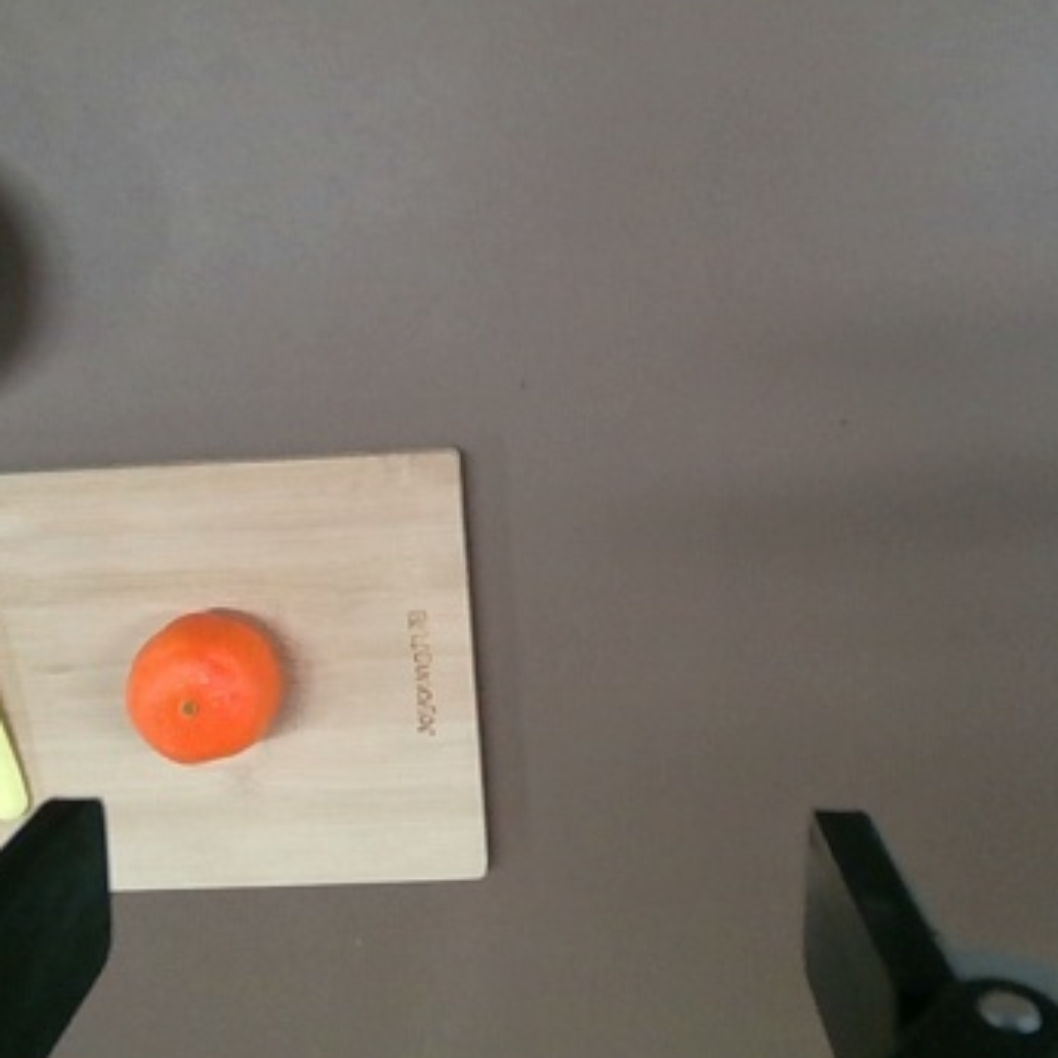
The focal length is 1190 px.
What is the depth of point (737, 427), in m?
0.62
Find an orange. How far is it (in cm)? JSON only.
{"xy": [207, 682], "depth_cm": 57.9}
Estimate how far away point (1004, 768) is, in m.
0.65
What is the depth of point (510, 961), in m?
0.67
